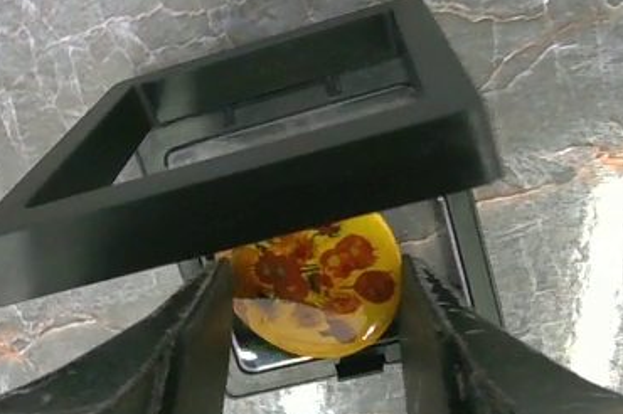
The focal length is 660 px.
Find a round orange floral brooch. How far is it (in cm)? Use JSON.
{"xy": [319, 288], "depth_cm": 14.4}
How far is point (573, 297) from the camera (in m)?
0.157
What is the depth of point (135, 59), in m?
0.151
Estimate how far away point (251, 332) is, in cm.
15.4
